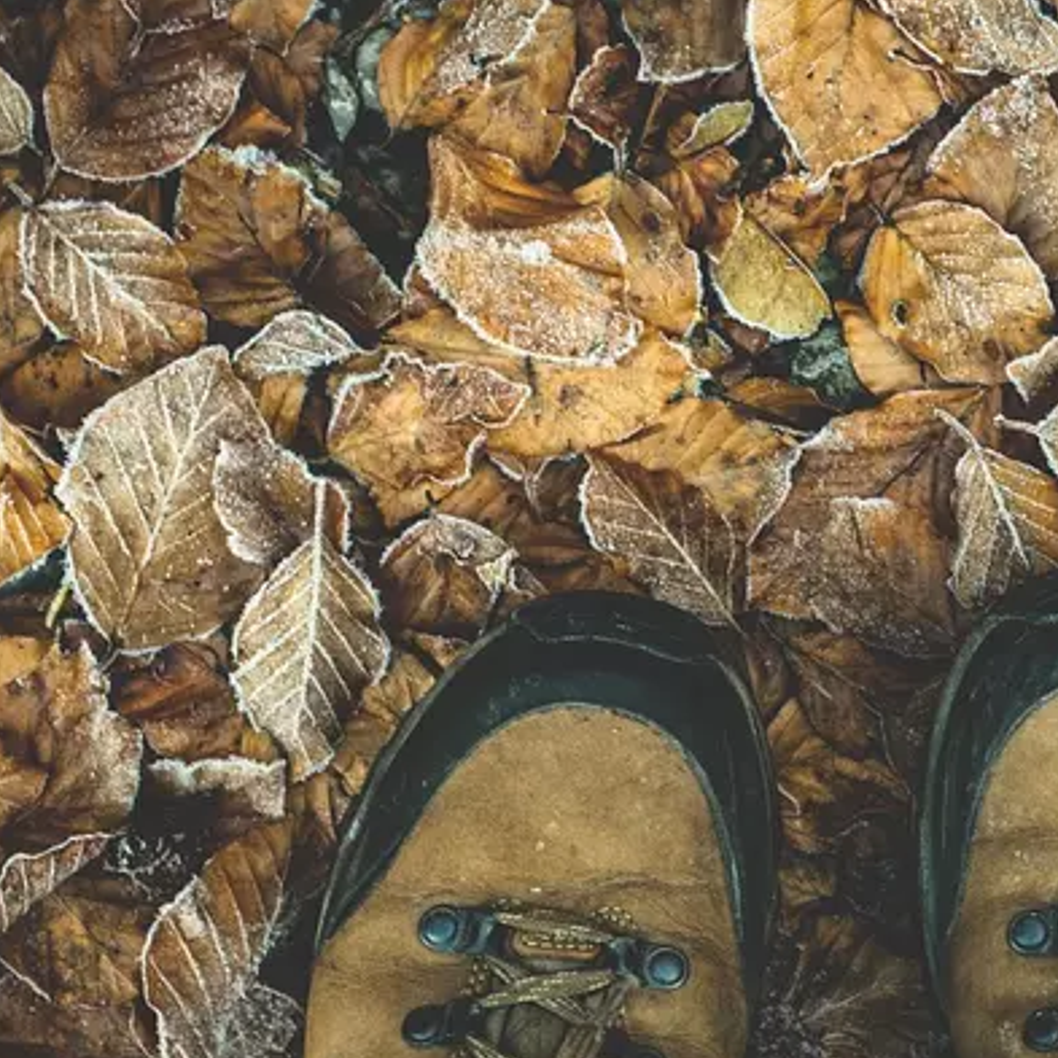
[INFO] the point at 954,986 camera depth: 66.0 cm.
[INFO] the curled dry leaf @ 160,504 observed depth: 64.5 cm.
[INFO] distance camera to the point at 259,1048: 66.5 cm.
